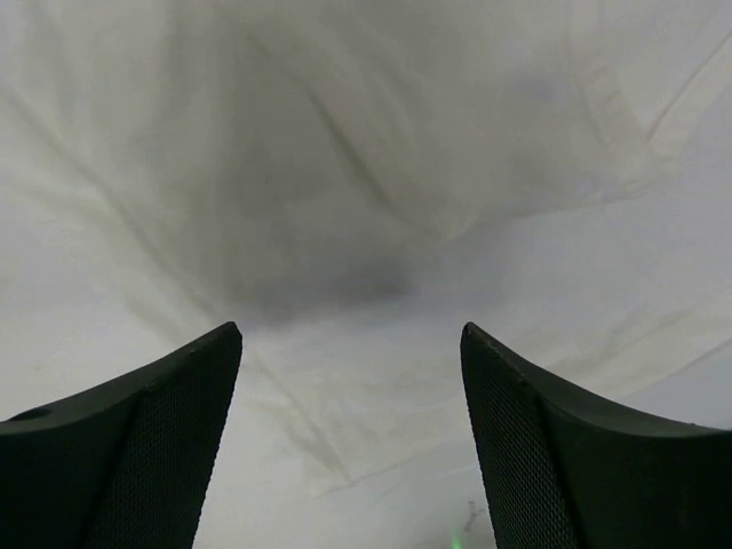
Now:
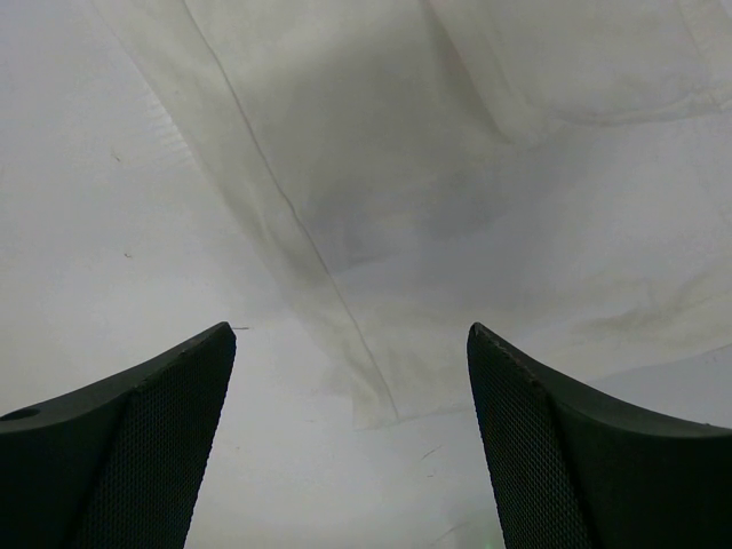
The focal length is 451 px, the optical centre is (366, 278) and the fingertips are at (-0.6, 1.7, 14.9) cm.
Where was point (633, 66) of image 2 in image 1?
[545, 165]
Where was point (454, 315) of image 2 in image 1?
[390, 380]
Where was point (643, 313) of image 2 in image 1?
[573, 362]
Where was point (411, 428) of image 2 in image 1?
[363, 486]
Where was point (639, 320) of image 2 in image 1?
[571, 368]
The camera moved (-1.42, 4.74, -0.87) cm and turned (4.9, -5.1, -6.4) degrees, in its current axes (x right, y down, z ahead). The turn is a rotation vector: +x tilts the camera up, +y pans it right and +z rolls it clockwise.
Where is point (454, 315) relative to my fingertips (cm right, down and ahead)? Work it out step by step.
In image 1: (390, 380)
Lens distortion: small
Corrected for the turn = (390, 380) rotated by (-4.9, 5.1, 6.4) degrees = (417, 427)
Disparity in y = 427 − 315 = 112 px
Pixels from centre = 427 − 278 = 149 px
Depth = (focal length × move down − pixels from centre × move ahead) / disparity = (451 × 4.74 − 149 × (-0.87)) / 112 = (2137.74 − (-129.63)) / 112 = 2267.37 / 112 = 20.2 cm
Right of the camera = (x − centre x) × depth / focal length = (454 − 366) × 20.2 / 451 = 3.9 cm
Down from the camera = (y − centre y) × depth / focal length = (315 − 278) × 20.2 / 451 = 1.7 cm
Offset = (right, down, depth) − fingertips = (3.9, 1.7, 20.2) − (-0.6, 1.7, 14.9) = (4.5, 0.0, 5.3) cm
If I closed now, would that point be between the fingertips? no
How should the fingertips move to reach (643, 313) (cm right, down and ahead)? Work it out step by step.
In image 1: (573, 362)
Lens distortion: small
Corrected for the turn = (573, 362) rotated by (-4.9, 5.1, 6.4) degrees = (615, 434)
Disparity in y = 434 − 313 = 121 px
Pixels from centre = 434 − 278 = 156 px
Depth = (focal length × move down − pixels from centre × move ahead) / disparity = (451 × 4.74 − 156 × (-0.87)) / 121 = (2137.74 − (-135.72)) / 121 = 2273.46 / 121 = 18.8 cm
Right of the camera ≈ 11.7 cm
Down from the camera ≈ 1.5 cm
Offset = (right, down, depth) − fingertips = (11.7, 1.5, 18.8) − (-0.6, 1.7, 14.9) = (12.3, -0.2, 3.9) cm
If I closed now, would that point be between the fingertips? no
